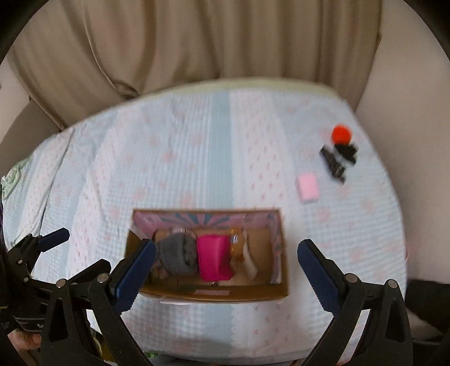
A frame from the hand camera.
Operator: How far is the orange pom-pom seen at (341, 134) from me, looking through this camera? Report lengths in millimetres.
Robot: Its depth is about 435 mm.
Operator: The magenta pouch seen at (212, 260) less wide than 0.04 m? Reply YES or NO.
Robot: NO.
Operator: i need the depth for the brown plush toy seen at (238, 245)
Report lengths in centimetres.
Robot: 34.7 cm.
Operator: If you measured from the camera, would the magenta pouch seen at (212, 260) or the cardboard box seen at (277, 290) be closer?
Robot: The nearer one is the cardboard box.
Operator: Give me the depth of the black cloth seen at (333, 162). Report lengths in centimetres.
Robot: It's roughly 41.9 cm from the lens.
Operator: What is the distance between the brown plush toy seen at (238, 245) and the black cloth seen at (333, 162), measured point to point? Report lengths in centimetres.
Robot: Roughly 34.9 cm in a straight line.
